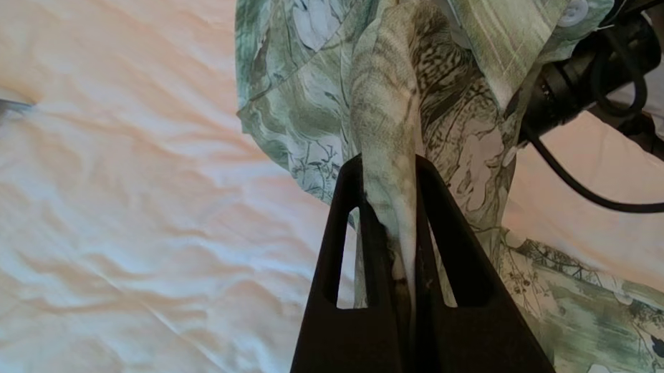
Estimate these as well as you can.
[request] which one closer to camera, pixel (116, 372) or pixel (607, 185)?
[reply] The nearer one is pixel (116, 372).
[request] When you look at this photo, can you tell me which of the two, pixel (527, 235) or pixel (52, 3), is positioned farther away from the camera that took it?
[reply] Pixel (52, 3).
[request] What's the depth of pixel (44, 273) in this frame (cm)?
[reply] I'd estimate 45.1 centimetres.
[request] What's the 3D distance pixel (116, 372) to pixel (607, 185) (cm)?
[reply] It comes to 57.1 centimetres.
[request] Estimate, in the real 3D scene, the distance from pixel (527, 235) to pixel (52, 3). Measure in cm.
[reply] They're about 66.4 centimetres apart.
